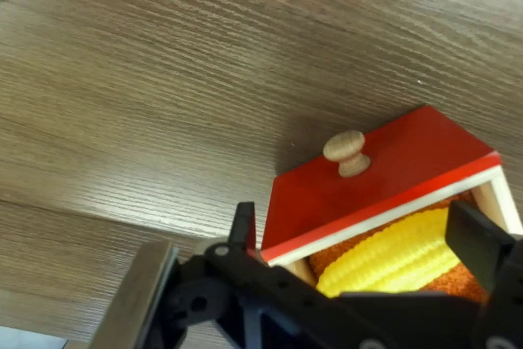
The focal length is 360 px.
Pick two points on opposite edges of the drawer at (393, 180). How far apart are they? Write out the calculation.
Physical size ~ 12.8 cm
Endpoints: (270, 198), (501, 166)
Size in pixels = sqrt((501 - 270)**2 + (198 - 166)**2) = 233 px
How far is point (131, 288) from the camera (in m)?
0.095
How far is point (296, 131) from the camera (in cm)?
24.4
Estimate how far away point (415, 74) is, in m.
0.224
